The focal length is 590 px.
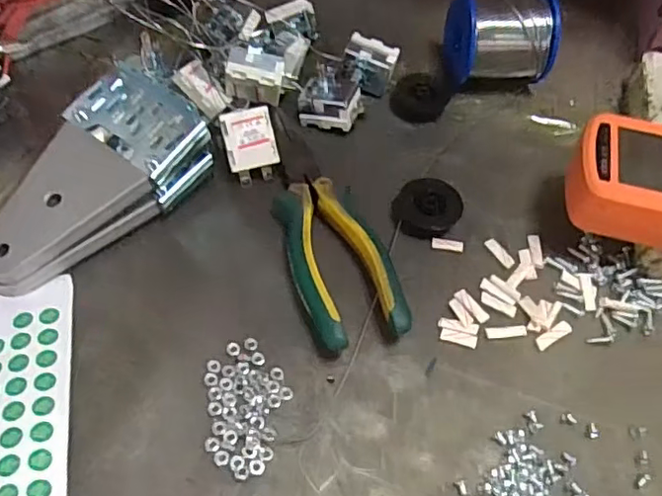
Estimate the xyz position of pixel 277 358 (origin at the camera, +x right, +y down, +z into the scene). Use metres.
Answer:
(-0.028, 0.058, 0.310)

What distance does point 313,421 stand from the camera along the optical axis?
29.1cm

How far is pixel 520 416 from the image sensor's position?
0.982 feet

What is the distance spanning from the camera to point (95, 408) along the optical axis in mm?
283

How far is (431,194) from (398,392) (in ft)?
0.41

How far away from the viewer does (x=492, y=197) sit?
1.269 feet

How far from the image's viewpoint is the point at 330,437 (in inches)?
11.30

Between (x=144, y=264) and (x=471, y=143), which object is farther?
(x=471, y=143)

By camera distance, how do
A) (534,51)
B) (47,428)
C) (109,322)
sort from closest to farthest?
(47,428) → (109,322) → (534,51)

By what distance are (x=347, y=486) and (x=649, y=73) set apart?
349 mm

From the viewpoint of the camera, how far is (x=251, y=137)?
0.36 m

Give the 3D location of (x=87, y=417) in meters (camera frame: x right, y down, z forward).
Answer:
(-0.116, 0.080, 0.281)

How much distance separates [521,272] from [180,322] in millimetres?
196

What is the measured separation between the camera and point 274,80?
0.37 m

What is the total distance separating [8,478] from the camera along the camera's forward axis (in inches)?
10.15

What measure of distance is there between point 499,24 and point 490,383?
0.799 ft

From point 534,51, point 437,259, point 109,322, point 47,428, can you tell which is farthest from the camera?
point 534,51

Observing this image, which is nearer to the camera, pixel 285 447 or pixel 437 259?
pixel 285 447

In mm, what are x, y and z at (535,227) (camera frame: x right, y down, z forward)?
(127, -13, 368)

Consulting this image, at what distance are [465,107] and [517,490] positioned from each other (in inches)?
10.54

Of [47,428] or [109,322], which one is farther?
[109,322]

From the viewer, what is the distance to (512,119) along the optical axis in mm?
427

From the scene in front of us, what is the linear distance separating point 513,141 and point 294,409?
0.24 m
